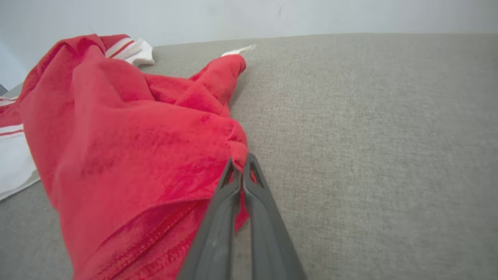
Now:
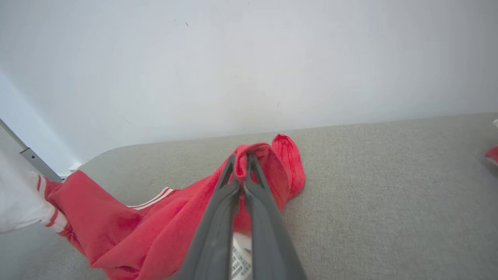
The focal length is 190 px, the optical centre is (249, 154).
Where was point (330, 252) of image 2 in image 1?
[353, 135]
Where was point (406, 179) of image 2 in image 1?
[440, 71]
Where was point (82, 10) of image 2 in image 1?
out of view
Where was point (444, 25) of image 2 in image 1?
out of view
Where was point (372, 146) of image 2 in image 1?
[398, 43]
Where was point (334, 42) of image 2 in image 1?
out of view
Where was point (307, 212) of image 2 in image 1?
[322, 97]
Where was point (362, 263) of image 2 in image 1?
[394, 144]
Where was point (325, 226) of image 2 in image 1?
[345, 109]
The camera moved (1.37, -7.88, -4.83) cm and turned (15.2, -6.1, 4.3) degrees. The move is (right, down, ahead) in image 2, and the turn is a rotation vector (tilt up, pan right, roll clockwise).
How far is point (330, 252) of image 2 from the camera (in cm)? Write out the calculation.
Match in image 1: (353, 135)
Lens distortion: small
Corrected for the turn = (353, 135) rotated by (-15.2, 6.1, -4.3) degrees = (382, 177)
Shift in y = 177 - 252 = -75 px
Pixels from centre = 177 - 154 = 23 px
Depth = (focal length · move down - pixels from centre · move ahead) / shift = (190 · (-7.88) - 23 · (-4.83)) / (-75) = (-1497.2 - (-111.09)) / (-75) = -1386.11 / (-75) = 18.5 cm
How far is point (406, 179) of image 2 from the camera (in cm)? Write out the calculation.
Match in image 1: (440, 71)
Lens distortion: too large to triangulate
Estimated depth ≈ 22.1 cm
